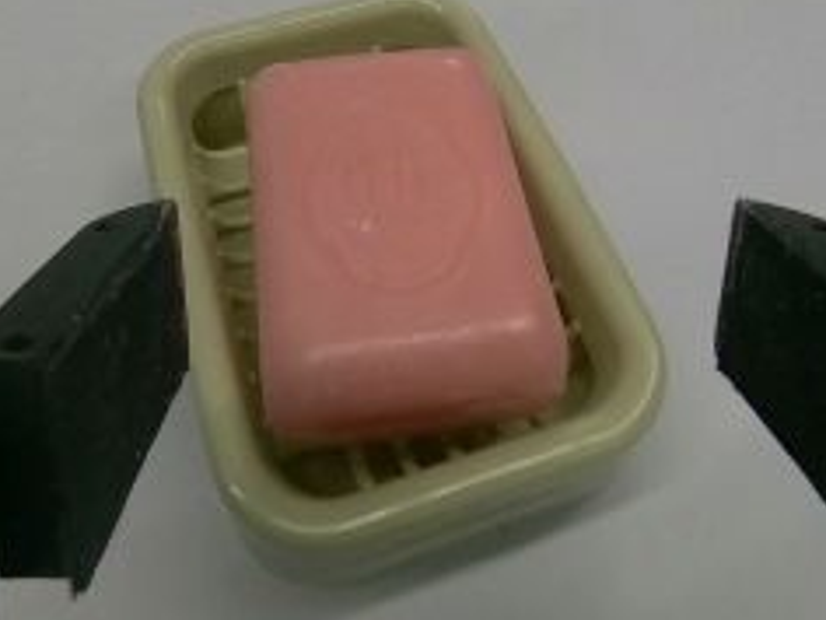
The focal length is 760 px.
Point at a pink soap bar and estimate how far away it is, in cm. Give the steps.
Pixel: (411, 320)
Edges: (255, 259), (530, 228)
Size in pixels = √((530 - 255)² + (259 - 228)²) = 277 px
Real size ≈ 5.1 cm
Distance = focal length · real size / size in pixels = 760 · 5.1 / 277 = 14.0 cm
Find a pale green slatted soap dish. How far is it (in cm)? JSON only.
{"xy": [348, 509], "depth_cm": 12.2}
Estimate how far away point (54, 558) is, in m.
0.07
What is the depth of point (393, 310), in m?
0.13
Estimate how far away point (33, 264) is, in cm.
18.3
